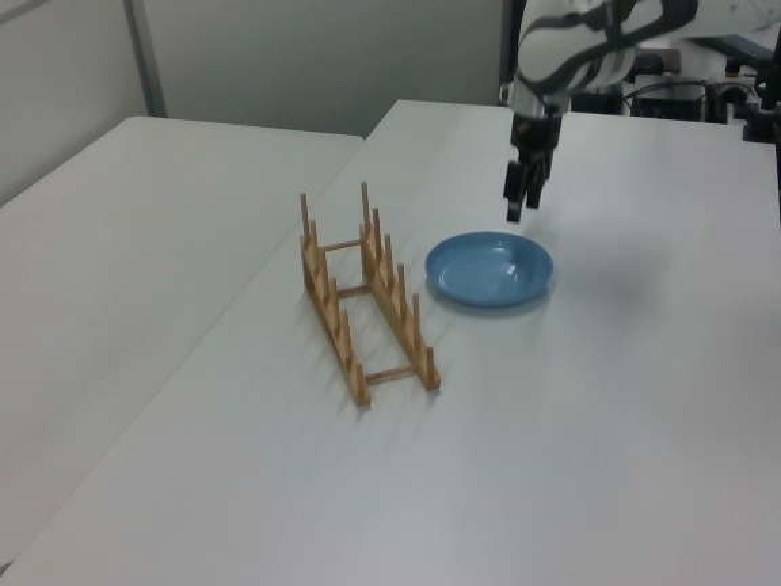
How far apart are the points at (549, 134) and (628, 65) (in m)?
0.154
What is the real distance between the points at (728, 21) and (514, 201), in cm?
41.4
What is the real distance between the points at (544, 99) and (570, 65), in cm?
15.2
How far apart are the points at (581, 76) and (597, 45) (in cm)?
7.2
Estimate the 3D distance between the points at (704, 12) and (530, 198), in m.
0.464
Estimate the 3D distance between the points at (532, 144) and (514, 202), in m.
0.093
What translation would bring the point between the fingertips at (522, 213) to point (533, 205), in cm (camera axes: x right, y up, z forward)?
2.5, 1.8, 3.1
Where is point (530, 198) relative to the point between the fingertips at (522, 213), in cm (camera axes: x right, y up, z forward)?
2.0, 2.9, 2.9
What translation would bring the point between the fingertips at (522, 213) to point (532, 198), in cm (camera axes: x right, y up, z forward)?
2.2, 2.9, 2.8
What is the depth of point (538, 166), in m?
1.306
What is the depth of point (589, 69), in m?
1.122
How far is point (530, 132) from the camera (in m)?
1.273
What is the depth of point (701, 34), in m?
1.006
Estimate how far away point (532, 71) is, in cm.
112.0
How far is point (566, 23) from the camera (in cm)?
107.9
